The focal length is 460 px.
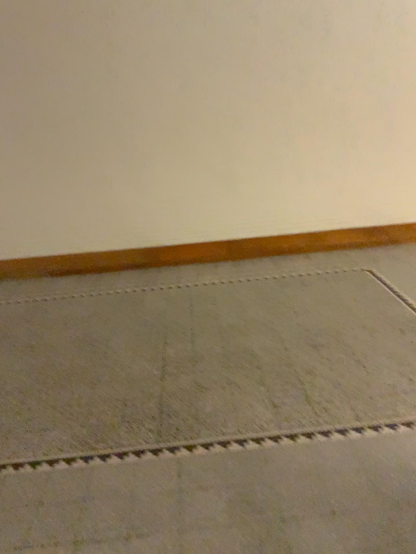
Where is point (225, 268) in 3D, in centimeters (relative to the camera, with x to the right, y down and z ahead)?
(18, -3, 464)

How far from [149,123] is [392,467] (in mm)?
3479

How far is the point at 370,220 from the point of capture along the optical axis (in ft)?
15.5

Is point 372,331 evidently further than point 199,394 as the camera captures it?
Yes

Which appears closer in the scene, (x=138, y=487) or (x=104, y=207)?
(x=138, y=487)

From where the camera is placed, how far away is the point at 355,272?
4.26m

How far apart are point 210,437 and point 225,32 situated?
3453 mm

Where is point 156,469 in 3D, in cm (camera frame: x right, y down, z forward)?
(-23, 91, 210)

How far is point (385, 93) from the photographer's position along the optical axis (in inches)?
169

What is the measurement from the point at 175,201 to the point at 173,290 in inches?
36.8

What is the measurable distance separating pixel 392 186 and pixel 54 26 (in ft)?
11.4

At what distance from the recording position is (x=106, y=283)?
452 centimetres

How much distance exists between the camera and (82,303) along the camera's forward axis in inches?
161

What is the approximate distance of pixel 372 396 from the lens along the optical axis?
250 centimetres

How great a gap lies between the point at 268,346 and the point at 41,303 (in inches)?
86.2

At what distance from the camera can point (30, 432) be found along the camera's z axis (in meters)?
2.43

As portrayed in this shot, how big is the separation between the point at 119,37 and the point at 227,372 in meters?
3.08

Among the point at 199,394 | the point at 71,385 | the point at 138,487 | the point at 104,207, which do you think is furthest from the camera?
the point at 104,207

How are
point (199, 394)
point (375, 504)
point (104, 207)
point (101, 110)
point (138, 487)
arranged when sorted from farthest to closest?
point (104, 207) → point (101, 110) → point (199, 394) → point (138, 487) → point (375, 504)

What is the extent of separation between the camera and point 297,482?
1957 mm

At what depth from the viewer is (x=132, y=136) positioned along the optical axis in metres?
4.33

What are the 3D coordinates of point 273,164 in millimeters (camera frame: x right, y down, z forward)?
(643, -1039, 4480)

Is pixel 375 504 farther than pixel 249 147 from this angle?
No
